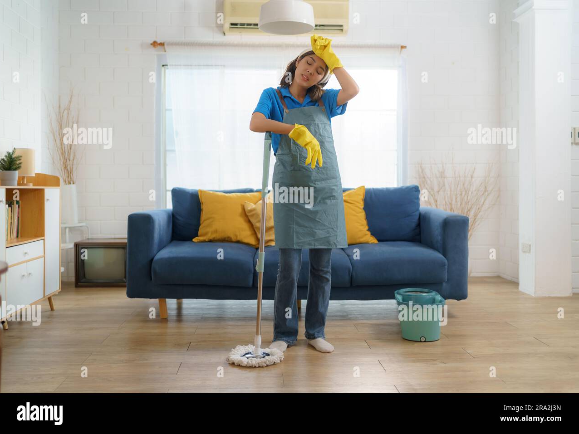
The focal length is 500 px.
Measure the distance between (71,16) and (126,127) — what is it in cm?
107

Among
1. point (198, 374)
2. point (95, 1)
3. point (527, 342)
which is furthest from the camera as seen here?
point (95, 1)

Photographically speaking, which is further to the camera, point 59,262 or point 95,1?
point 95,1

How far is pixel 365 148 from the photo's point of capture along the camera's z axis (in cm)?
456

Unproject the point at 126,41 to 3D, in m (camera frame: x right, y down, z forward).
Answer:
(-1.45, -1.56, 4.41)

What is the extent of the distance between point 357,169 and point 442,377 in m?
2.71

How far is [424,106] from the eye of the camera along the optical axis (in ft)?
15.0

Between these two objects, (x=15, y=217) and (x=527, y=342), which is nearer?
(x=527, y=342)

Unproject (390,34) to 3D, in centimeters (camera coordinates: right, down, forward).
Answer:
(92, -167, 456)

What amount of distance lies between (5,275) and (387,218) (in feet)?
7.98

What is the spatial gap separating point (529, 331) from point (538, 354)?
0.43 meters

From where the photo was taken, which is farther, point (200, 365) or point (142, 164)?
point (142, 164)

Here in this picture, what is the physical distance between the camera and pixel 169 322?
3.03 metres

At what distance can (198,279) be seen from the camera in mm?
2953

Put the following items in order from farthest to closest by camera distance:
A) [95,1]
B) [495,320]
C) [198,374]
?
[95,1] > [495,320] > [198,374]

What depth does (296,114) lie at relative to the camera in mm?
2373

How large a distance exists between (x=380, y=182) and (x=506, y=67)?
1493 millimetres

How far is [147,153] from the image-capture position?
447 centimetres

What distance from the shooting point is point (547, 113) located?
3.79 m

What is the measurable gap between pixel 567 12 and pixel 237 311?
10.9ft

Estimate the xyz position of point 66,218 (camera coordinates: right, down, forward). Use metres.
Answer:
(-1.80, 0.01, 4.03)

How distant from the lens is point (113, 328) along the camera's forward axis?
9.47 ft

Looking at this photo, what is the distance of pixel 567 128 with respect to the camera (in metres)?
3.80
